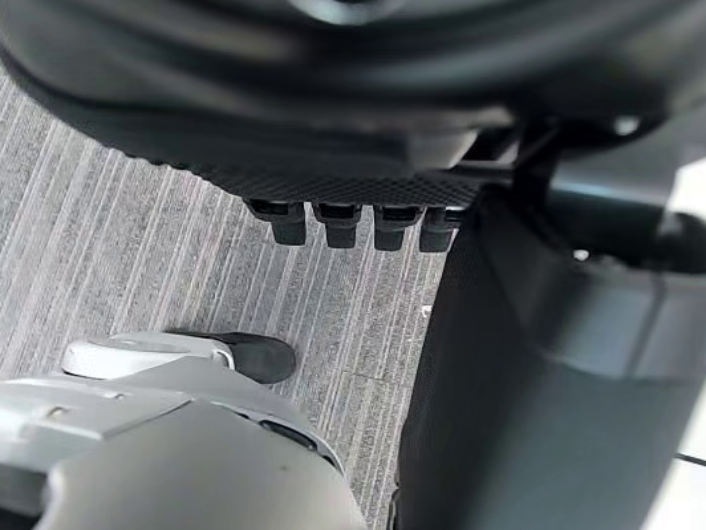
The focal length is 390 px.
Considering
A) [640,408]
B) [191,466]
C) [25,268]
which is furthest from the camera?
[25,268]

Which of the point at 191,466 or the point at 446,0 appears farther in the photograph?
the point at 191,466

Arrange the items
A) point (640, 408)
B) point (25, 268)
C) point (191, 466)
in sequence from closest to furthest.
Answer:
point (640, 408) < point (191, 466) < point (25, 268)

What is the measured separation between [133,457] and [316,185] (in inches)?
2.33

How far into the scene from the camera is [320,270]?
0.599 m

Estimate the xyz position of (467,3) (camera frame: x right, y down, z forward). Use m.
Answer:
(0.012, -0.027, 0.042)

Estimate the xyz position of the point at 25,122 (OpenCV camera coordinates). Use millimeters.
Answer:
(-451, -195, 571)

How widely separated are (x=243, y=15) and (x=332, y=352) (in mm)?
562

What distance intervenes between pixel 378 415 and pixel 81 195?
20.62 inches

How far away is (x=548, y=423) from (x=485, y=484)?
0.037ft

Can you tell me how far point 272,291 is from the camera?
585 millimetres

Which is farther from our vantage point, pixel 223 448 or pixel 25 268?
pixel 25 268

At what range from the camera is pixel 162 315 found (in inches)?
22.04

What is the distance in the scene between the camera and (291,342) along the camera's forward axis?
22.75 inches

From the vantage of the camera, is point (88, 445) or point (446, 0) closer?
point (446, 0)

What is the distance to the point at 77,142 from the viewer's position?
1.893 ft

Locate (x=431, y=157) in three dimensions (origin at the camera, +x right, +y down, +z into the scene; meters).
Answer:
(0.012, -0.016, 0.058)

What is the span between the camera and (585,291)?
39 millimetres

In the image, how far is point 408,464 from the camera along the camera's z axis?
66 mm

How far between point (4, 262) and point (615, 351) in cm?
70.4

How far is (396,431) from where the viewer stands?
58.0 centimetres

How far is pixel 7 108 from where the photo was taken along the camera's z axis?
1.874 feet

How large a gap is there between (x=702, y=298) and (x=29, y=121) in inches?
29.38
